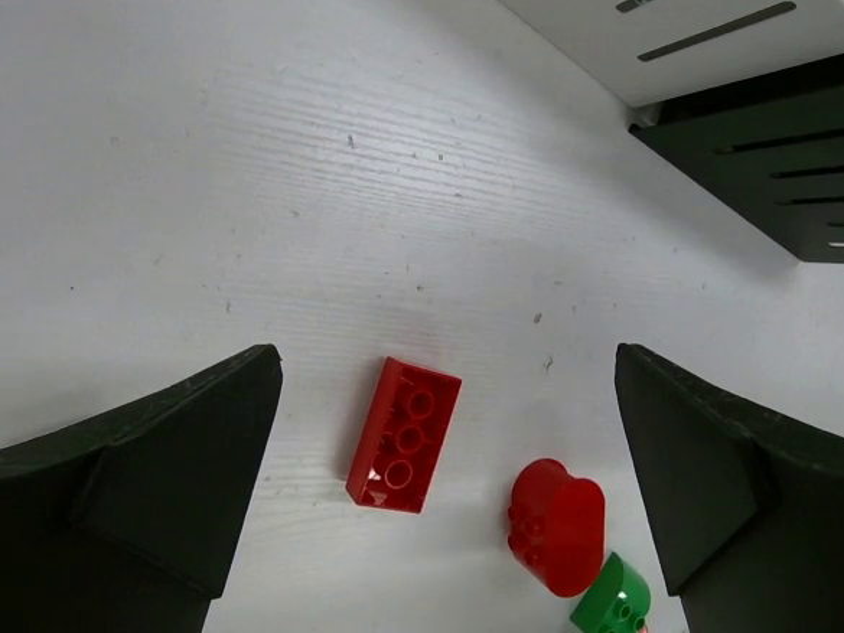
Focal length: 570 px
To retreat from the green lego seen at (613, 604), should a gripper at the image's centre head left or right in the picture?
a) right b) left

b

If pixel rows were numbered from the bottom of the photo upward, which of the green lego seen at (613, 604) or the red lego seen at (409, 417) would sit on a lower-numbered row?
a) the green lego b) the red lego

a

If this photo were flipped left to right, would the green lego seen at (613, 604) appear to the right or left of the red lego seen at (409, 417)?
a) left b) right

a

